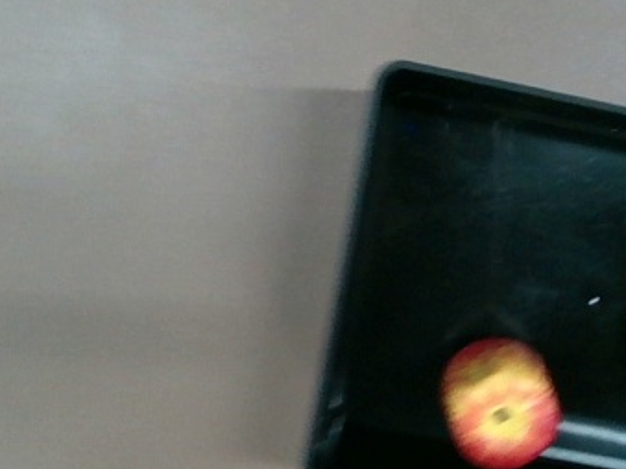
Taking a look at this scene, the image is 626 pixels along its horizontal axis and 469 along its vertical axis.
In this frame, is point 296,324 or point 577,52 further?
point 296,324

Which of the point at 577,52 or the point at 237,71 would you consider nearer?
the point at 577,52

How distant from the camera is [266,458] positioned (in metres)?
0.498

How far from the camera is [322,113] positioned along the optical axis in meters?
0.453

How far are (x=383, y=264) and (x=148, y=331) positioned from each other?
0.163 m

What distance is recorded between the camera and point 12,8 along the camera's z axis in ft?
1.536

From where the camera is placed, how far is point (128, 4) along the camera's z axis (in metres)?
0.458

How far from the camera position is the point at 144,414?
50.3 centimetres

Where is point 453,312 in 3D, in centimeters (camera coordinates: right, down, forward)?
(9.2, 5.1, 46.1)

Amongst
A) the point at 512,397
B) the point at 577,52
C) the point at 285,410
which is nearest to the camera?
the point at 512,397

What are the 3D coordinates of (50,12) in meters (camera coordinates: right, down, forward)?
(-0.159, -0.136, 0.465)

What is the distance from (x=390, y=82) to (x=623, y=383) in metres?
0.258

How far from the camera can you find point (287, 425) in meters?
0.491

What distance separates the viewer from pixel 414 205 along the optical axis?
0.453 m

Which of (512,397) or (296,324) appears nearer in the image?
(512,397)

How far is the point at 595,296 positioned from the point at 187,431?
0.289 meters

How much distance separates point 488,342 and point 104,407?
26.4 centimetres

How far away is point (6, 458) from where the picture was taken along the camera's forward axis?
1.713 ft

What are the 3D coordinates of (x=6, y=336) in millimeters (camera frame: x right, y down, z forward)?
(-202, 69, 506)

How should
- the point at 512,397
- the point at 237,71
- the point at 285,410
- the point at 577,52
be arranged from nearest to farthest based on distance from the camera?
the point at 512,397 < the point at 577,52 < the point at 237,71 < the point at 285,410

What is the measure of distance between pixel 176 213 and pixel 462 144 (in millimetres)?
188

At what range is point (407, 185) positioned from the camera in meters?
0.452

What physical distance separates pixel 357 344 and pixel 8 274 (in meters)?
0.234
